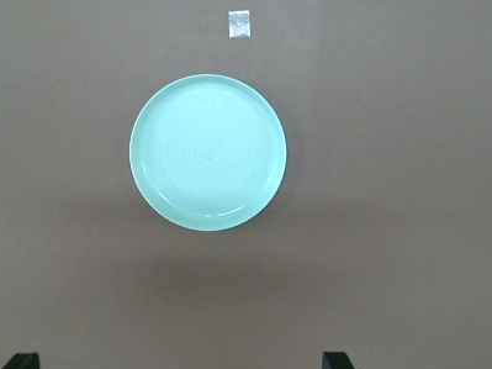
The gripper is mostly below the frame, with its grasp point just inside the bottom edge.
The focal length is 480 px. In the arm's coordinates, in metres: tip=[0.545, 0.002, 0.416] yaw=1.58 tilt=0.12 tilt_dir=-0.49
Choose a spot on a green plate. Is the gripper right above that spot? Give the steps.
Green plate: at (206, 146)
Spot straight below the gripper: (223, 167)
Error right in the image: about -0.021 m
Error up in the image: about 0.026 m
Image right, in the arm's axes = (cos(yaw), sin(yaw)) = (cos(1.58), sin(1.58)) = (-0.009, 1.000)
Image up, in the arm's axes = (-sin(yaw), cos(yaw)) = (-1.000, -0.009)
Move = error right * image right + error up * image up = -0.021 * (-0.009, 1.000) + 0.026 * (-1.000, -0.009) = (-0.026, -0.021) m
Goal = tip + move = (0.545, 0.002) + (-0.026, -0.021) = (0.519, -0.019) m
Distance to move = sqrt((-0.026)^2 + (-0.021)^2) = 0.033 m
Lined up (within 0.02 m)? 0.033 >= 0.02, so no
